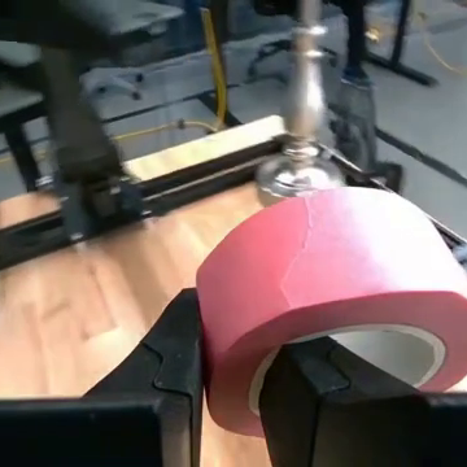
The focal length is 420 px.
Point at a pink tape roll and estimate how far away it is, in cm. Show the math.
Pixel: (334, 265)
Edge pixels: (205, 334), (462, 270)
Apparent size = √((462 − 205)² + (334 − 270)²) = 265 px
Physical size ≈ 4.9 cm
Distance = focal length × physical size ÷ apparent size = 420 × 4.9 ÷ 265 = 7.8 cm
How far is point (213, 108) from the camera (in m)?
2.914
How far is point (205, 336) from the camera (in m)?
0.083
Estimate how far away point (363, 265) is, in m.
0.070
